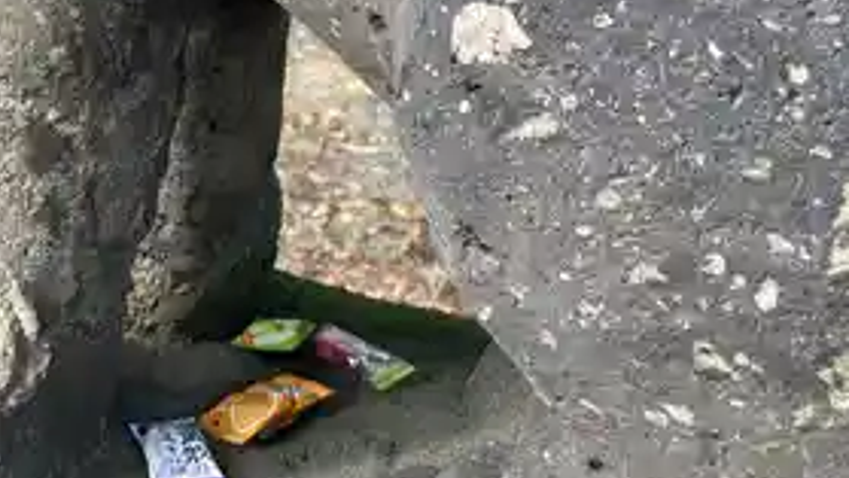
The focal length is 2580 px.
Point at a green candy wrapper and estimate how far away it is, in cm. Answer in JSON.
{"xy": [360, 357], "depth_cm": 122.2}
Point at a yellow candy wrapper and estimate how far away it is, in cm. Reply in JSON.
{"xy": [263, 409], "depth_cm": 114.8}
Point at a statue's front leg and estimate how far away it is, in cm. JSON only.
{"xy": [7, 101], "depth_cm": 101.1}
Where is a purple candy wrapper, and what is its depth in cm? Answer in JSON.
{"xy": [178, 461], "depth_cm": 110.6}
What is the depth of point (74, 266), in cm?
103.6
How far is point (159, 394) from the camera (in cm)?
115.8
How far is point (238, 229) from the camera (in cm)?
121.2
